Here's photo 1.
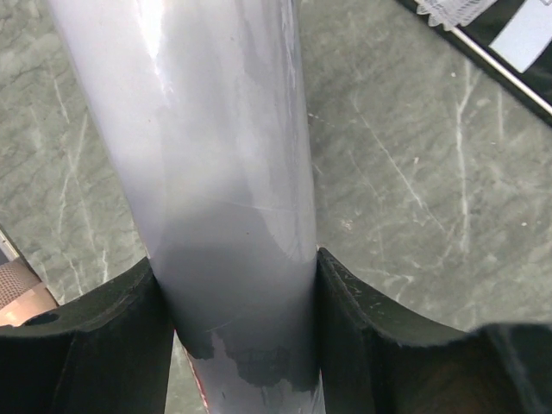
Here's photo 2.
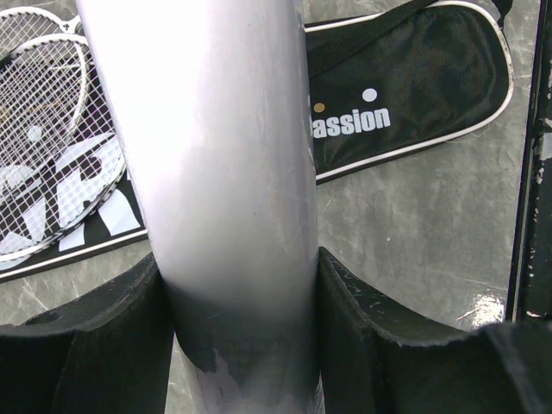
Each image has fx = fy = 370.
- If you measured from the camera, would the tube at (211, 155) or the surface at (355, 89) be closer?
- Should be the tube at (211, 155).
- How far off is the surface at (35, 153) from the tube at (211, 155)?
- They're about 13.8 in apart.
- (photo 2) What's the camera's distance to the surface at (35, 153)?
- The surface at (35, 153) sits about 14.0 in away.
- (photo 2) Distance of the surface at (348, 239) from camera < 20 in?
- Yes
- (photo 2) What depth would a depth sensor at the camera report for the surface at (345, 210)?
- 11.3 in from the camera.
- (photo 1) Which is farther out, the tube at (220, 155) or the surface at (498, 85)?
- I think the surface at (498, 85).
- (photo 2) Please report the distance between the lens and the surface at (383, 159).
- 10.7 in.
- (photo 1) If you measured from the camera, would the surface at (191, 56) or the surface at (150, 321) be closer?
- The closer one is the surface at (191, 56).
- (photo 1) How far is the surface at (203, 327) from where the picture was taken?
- The depth is 4.4 in.
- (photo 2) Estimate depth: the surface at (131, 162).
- 3.8 in from the camera.
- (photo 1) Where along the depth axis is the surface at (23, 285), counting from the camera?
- Estimated at 11.0 in.
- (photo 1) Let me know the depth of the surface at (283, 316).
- It's about 4.4 in away.
